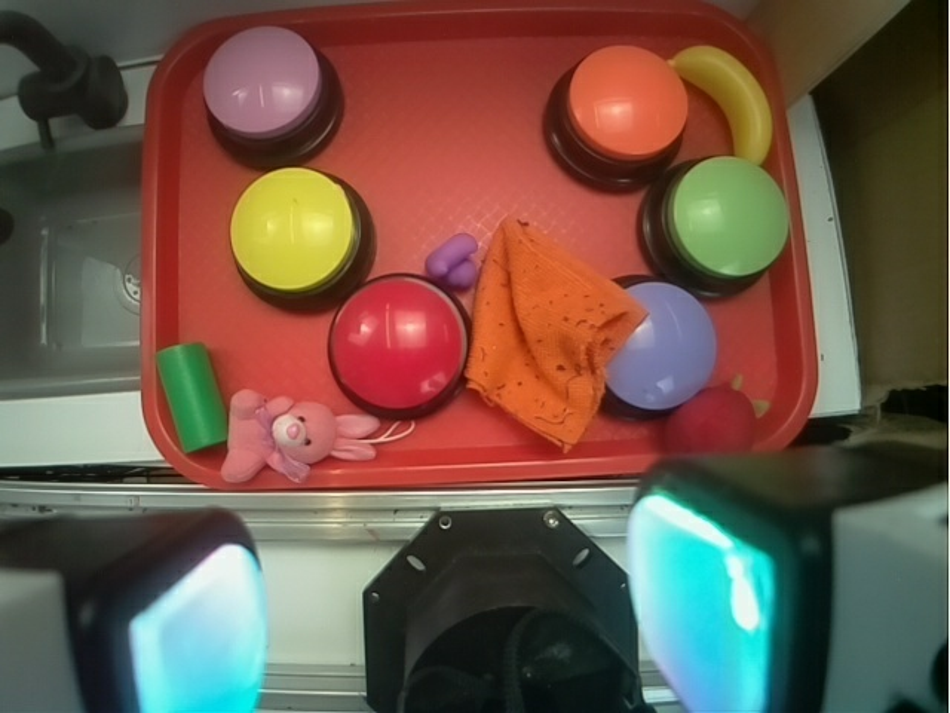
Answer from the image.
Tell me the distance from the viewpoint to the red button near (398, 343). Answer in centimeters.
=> That's 26 cm.
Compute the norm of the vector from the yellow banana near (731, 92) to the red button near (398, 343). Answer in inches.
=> My estimate is 10 in.
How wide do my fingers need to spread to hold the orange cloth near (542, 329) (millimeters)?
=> I'd put it at 84 mm.
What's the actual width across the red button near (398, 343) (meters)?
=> About 0.08 m, judging by the image.
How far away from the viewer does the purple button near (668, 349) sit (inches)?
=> Approximately 10 in.
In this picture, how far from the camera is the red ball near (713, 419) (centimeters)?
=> The red ball near (713, 419) sits about 25 cm away.
